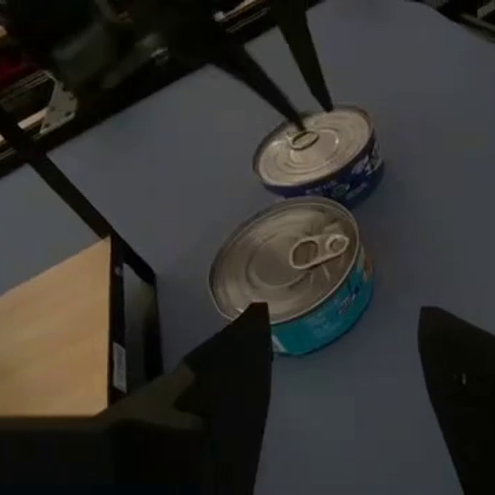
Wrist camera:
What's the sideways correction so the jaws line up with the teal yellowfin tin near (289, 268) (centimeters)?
left by 2.3
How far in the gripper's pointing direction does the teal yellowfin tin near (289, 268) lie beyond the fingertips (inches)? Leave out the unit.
4.8
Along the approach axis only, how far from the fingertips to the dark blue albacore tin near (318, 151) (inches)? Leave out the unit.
7.9
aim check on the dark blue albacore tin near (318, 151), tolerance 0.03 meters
yep
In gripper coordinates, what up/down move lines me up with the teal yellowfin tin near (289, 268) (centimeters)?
down by 3.3
